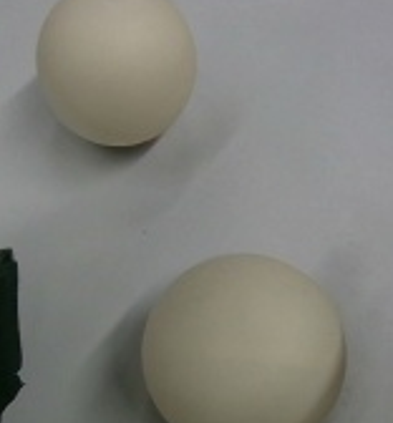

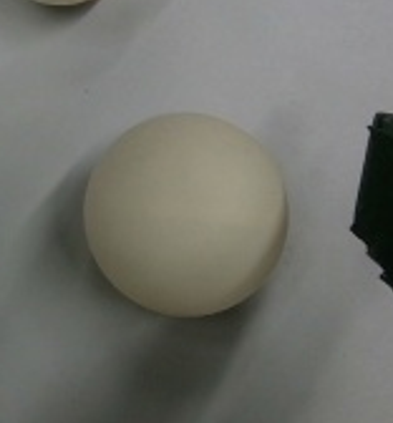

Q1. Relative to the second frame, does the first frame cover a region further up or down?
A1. up

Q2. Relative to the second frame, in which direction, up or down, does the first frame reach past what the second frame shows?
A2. up

